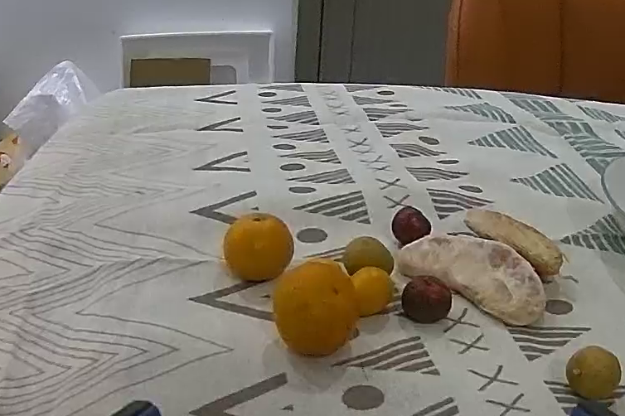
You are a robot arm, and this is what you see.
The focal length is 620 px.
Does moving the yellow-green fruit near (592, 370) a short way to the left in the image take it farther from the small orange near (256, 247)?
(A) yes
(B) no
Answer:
(B)
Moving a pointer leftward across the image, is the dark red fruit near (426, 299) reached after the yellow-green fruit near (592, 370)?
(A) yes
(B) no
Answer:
(A)
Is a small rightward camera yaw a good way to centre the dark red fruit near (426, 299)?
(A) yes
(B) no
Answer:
(A)
